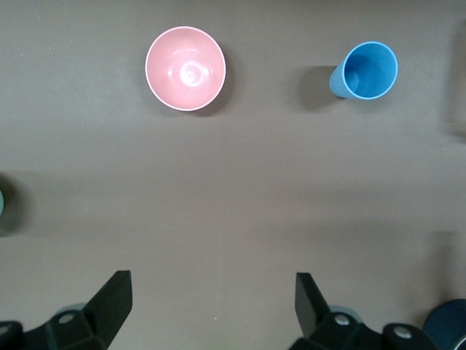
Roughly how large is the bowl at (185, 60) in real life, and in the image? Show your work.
Real size ≈ 13.6 cm
Edges: (185, 26), (185, 110)
Size in the image = 110 − 26 = 84 px
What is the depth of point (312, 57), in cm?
51.6
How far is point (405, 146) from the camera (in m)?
0.540
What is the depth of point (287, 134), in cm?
54.0
